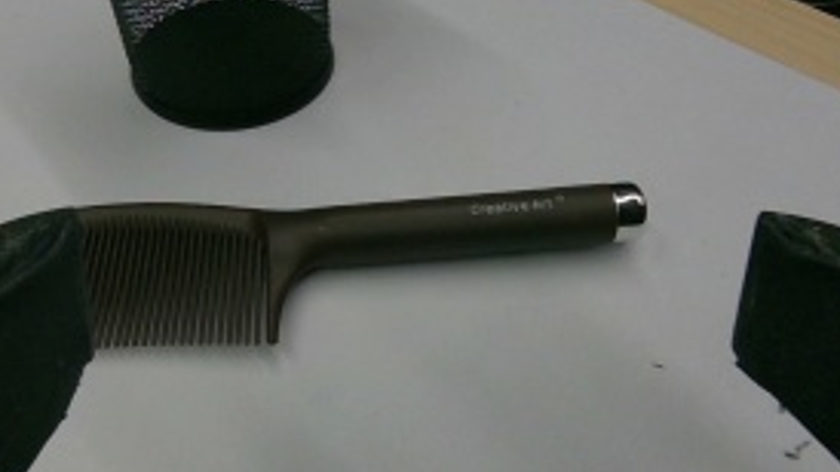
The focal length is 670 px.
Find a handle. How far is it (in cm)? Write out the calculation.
Location: (553, 219)
Opposite edges: (272, 243), (645, 210)
Size in pixels = sqrt((645 - 272)^2 + (243 - 210)^2) = 374 px
Physical size: about 11.2 cm
Distance from the camera = focal length * physical size / size in pixels = 670 * 11.2 / 374 = 20.1 cm
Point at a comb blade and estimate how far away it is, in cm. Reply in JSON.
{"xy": [176, 258], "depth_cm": 20.1}
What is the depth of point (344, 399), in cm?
17.9
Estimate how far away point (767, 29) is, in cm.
33.3
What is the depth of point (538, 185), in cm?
23.1
